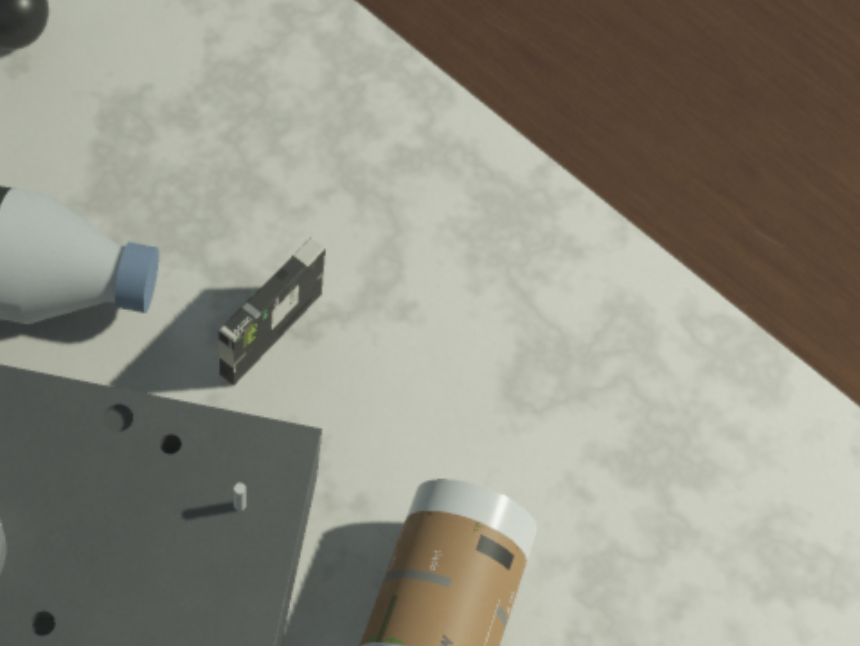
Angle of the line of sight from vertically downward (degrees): 29
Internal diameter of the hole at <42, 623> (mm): 10
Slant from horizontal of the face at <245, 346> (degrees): 90
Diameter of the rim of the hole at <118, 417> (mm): 13
